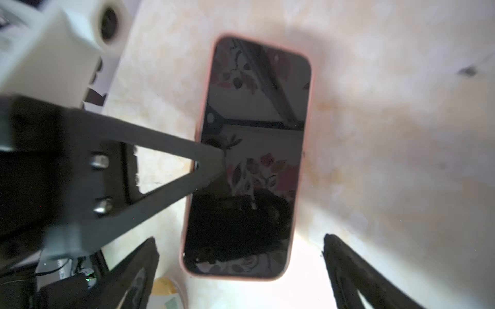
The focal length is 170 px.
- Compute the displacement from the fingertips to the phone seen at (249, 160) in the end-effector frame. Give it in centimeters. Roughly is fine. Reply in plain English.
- The hand-frame displacement from the fingertips to the phone seen at (249, 160) is 0 cm to the right, 3 cm up and 4 cm forward.
